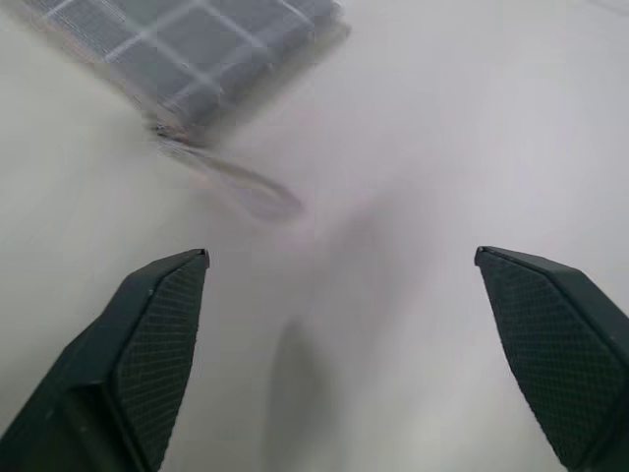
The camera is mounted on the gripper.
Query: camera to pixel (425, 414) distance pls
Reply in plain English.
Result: Around 0.123 m.
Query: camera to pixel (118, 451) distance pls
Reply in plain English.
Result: Around 0.060 m.
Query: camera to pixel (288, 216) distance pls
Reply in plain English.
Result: Around 0.155 m.
